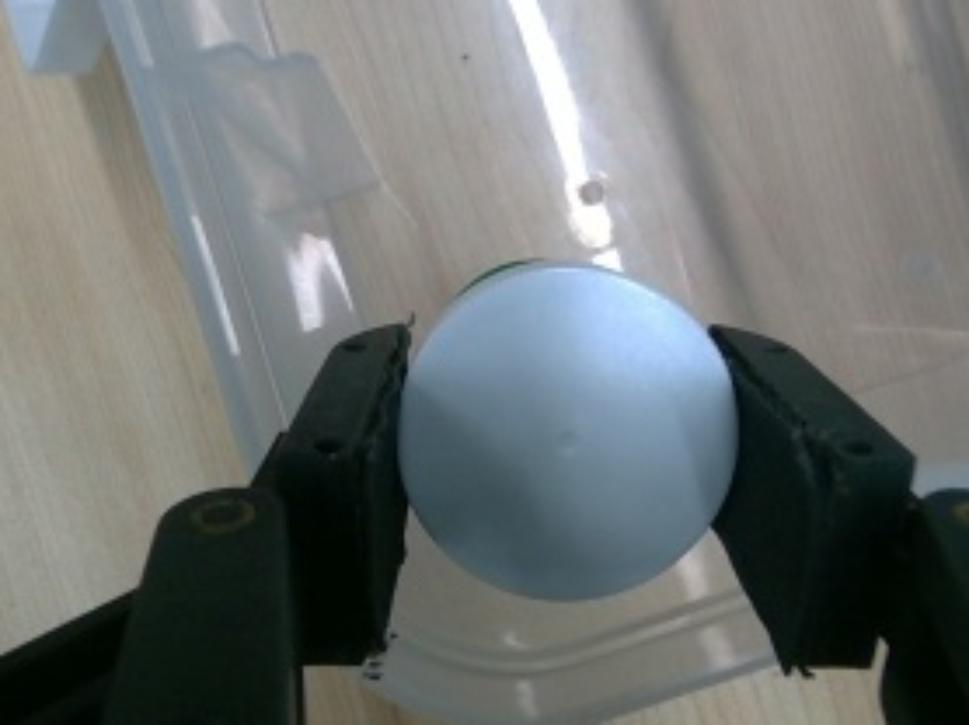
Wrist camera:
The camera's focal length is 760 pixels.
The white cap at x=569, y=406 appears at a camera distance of 8.5 cm.
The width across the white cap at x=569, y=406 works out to 3.8 cm.
